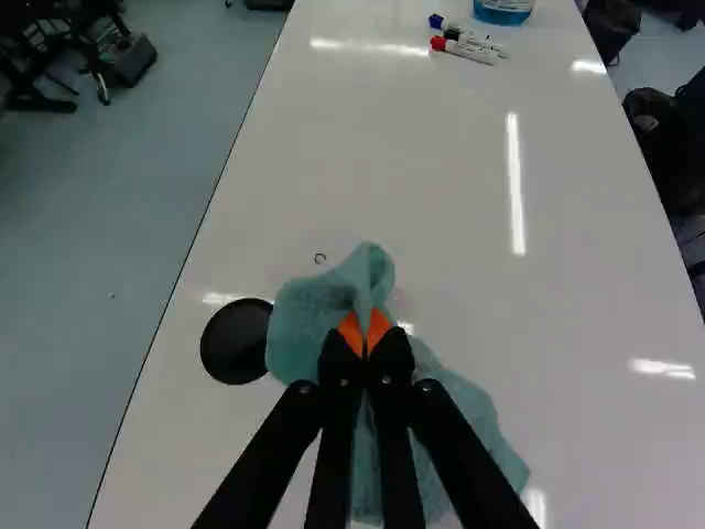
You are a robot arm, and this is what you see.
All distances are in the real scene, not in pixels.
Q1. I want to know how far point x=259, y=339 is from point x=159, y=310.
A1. 107.9 cm

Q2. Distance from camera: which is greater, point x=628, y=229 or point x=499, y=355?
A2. Point x=628, y=229

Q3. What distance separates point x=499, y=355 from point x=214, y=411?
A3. 29.0 cm

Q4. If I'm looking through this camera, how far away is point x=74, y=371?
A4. 97.5 cm

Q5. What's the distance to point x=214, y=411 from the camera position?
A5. 25.2 cm

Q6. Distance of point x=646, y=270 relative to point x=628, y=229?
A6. 5.6 cm

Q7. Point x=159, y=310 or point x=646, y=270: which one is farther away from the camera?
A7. Point x=159, y=310

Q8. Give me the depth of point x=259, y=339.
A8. 27.7 cm

